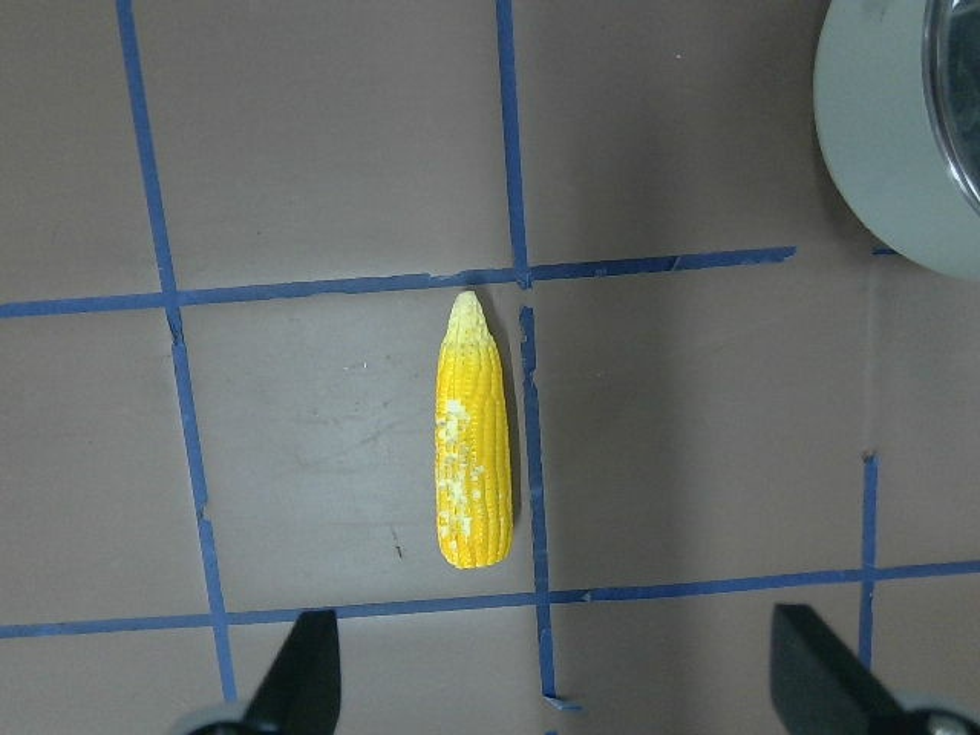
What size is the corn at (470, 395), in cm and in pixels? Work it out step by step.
True span ≈ 18.6 cm
Endpoints: (467, 291), (476, 567)
Apparent span = √((476 - 467)² + (567 - 291)²) = 276 px
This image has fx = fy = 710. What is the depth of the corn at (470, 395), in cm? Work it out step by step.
Depth = focal length × true span / apparent span = 710 × 18.6 / 276 = 47.8 cm
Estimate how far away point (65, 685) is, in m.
0.543
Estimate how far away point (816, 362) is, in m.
0.495
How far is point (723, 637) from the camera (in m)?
0.536
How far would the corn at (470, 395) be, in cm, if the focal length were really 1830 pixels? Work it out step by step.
Depth = focal length × true span / apparent span = 1830 × 18.6 / 276 = 123.3 cm
